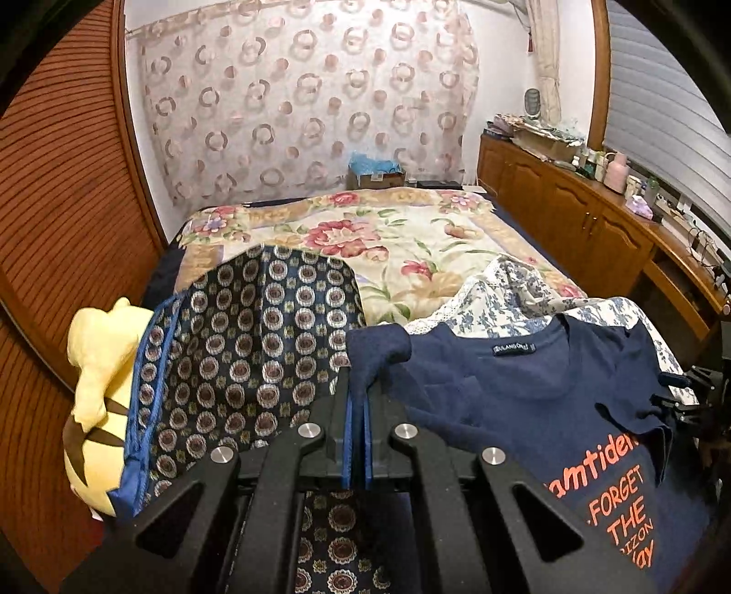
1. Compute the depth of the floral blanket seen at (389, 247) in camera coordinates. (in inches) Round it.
About 35 in.
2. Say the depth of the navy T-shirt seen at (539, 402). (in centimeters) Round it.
About 22 cm.
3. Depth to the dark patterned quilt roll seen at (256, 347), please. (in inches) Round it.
About 7 in.
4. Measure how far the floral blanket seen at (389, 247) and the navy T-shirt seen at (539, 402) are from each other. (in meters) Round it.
About 0.73 m.
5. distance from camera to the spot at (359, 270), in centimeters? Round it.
About 80 cm.
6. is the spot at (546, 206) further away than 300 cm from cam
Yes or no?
No.
